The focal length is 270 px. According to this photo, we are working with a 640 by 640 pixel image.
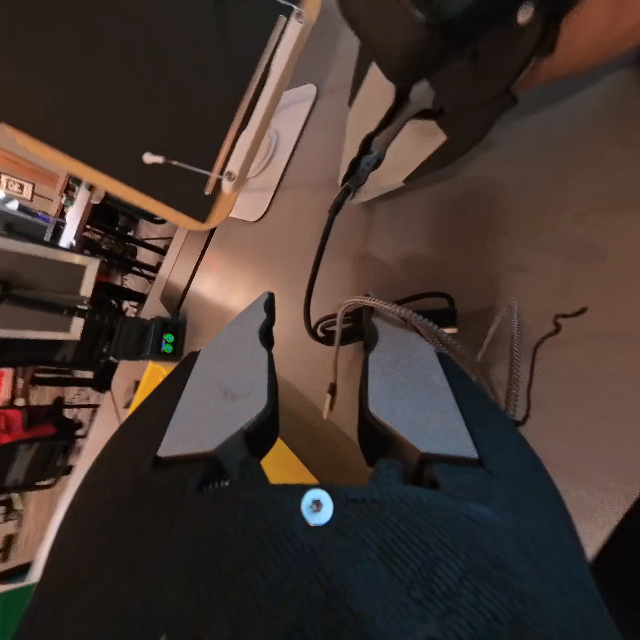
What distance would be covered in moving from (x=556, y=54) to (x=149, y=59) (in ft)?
1.20

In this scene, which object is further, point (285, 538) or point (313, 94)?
point (313, 94)

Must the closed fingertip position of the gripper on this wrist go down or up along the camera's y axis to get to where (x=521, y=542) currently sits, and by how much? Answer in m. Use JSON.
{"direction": "down", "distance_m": 0.055}

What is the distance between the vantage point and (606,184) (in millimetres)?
180

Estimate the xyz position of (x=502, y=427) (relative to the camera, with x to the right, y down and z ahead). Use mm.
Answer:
(46, 27, 68)

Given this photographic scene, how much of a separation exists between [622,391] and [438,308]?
11.6 centimetres

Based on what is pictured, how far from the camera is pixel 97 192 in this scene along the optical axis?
154.0cm

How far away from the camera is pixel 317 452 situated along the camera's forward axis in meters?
0.27

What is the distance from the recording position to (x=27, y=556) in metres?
3.36

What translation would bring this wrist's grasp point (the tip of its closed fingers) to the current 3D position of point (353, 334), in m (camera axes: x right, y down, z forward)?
(0.031, 0.028, 0.089)

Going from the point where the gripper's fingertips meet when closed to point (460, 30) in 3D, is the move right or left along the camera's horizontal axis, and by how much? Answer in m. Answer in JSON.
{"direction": "right", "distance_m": 0.041}

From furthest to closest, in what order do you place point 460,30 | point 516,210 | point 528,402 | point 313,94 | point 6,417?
point 6,417
point 313,94
point 516,210
point 528,402
point 460,30

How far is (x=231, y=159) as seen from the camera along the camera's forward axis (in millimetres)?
310

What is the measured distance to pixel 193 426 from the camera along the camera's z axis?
68mm

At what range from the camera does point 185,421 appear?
2.73 inches

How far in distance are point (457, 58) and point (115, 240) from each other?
10.171 ft

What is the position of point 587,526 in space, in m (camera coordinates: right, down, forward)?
(0.152, 0.117, 0.152)

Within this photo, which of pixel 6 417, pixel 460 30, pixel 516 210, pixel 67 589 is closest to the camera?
pixel 67 589

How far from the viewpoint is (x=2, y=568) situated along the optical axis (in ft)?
12.34

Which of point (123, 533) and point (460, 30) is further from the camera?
point (460, 30)

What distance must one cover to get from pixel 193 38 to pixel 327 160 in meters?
0.19

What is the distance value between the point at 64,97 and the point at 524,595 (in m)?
0.46

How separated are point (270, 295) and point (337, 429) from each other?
186 mm

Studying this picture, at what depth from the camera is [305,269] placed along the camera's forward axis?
13.28 inches

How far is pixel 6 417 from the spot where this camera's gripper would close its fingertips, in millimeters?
2754

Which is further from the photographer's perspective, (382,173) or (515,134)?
(515,134)

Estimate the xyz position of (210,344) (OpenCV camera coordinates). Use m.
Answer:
(-0.039, 0.009, 0.095)
